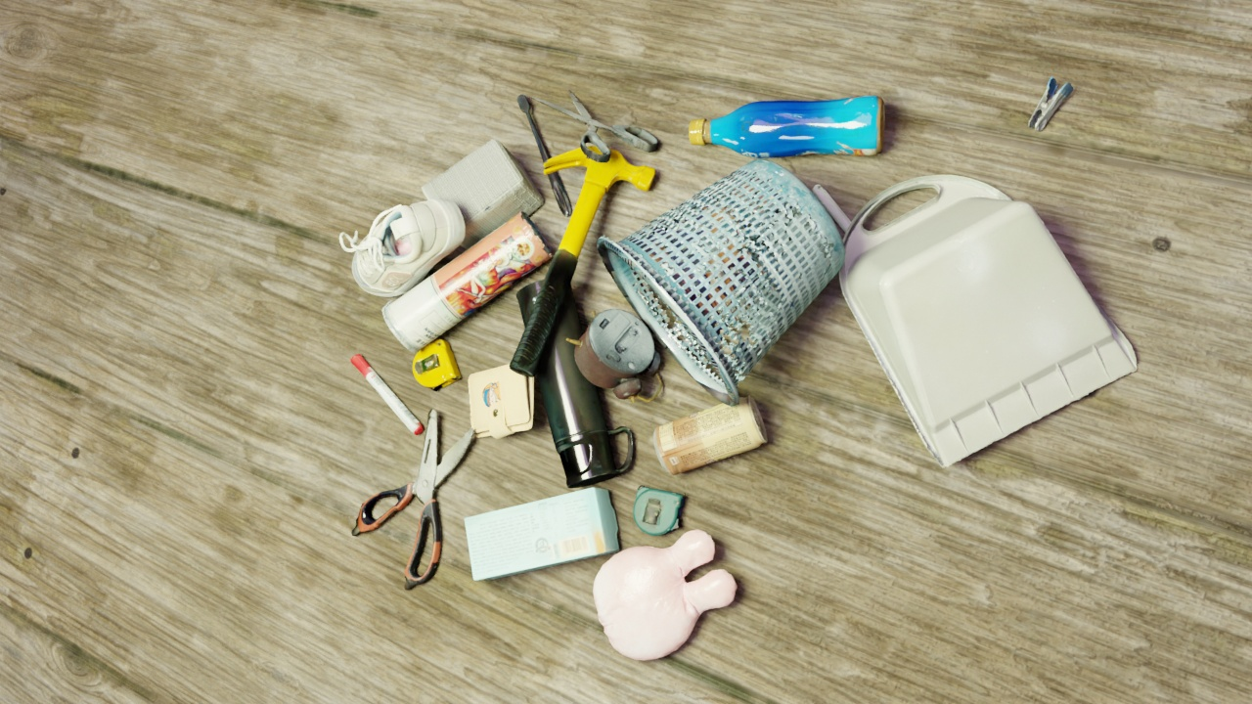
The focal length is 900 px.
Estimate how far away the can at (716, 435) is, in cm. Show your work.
Edges: (656, 453), (762, 418)
Real span across the view: about 12.4 cm
Span in the image = sqrt((762 - 656)^2 + (453 - 418)^2) = 112 px
Depth = focal length * real span / span in the image = 900 * 12.4 / 112 = 99.6 cm
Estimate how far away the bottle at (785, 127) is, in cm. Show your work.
Edges: (689, 130), (883, 125)
Real span across the view: about 22.1 cm
Span in the image = sqrt((883 - 689)^2 + (130 - 125)^2) = 194 px
Depth = focal length * real span / span in the image = 900 * 22.1 / 194 = 102.5 cm
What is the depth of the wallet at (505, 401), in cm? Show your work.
Edges: (501, 365), (501, 437)
Real span across the view: about 8.7 cm
Span in the image = 437 - 365 = 72 px
Depth = focal length * real span / span in the image = 900 * 8.7 / 72 = 108.7 cm
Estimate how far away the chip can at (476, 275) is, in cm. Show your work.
Edges: (393, 334), (540, 233)
Real span across the view: about 22.2 cm
Span in the image = sqrt((540 - 393)^2 + (334 - 233)^2) = 178 px
Depth = focal length * real span / span in the image = 900 * 22.2 / 178 = 112.2 cm
